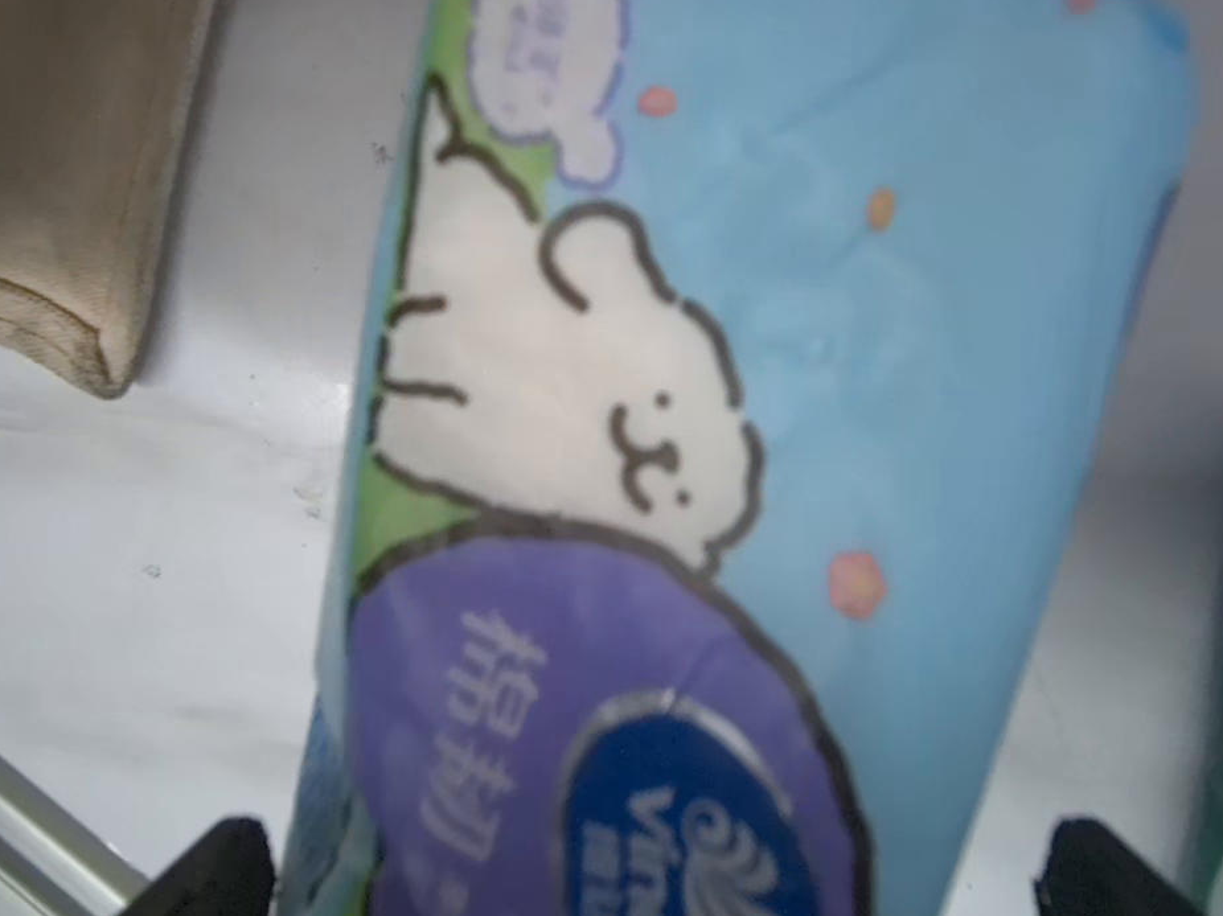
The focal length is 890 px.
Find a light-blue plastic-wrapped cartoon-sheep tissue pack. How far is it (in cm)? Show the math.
Pixel: (786, 231)
Opposite edges: (338, 505), (1027, 653)
Apparent size = √((1027 − 338)² + (653 − 505)²) = 705 px
Real size ≈ 5.2 cm
Depth = focal length × real size / apparent size = 890 × 5.2 / 705 = 6.6 cm
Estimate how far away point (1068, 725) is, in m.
0.160
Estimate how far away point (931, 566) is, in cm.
6.1
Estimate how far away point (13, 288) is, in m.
0.178
